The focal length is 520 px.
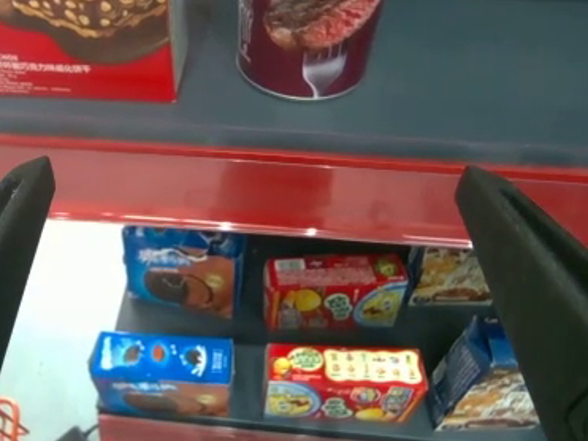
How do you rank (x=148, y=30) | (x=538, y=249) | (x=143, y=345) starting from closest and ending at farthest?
(x=538, y=249) → (x=148, y=30) → (x=143, y=345)

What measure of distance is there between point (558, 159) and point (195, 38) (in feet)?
0.60

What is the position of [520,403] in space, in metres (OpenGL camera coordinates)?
(0.199, -0.164, -0.503)

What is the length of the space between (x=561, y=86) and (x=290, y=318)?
0.37 metres

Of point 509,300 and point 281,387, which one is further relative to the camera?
point 281,387

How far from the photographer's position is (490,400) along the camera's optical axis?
0.49 meters

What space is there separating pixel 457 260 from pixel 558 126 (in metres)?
0.34

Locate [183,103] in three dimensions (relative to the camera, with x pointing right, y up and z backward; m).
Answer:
(-0.052, 0.055, -0.239)

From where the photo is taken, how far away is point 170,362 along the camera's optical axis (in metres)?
0.47

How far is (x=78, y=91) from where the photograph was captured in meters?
0.23

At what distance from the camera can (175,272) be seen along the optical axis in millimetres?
561

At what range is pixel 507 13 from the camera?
0.31 m

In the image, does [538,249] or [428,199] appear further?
[428,199]

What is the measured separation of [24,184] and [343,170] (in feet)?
0.50

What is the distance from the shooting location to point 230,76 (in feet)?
0.84

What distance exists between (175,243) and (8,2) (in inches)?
14.50

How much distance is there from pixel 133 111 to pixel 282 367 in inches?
12.59

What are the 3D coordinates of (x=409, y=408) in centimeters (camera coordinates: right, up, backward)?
(10.6, -17.8, -51.7)

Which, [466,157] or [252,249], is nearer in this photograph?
[466,157]

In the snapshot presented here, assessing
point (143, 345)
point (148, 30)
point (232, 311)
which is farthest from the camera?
point (232, 311)

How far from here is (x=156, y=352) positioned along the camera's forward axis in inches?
18.57

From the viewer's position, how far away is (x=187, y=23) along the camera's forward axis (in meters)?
0.28

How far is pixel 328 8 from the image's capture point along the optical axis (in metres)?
0.21
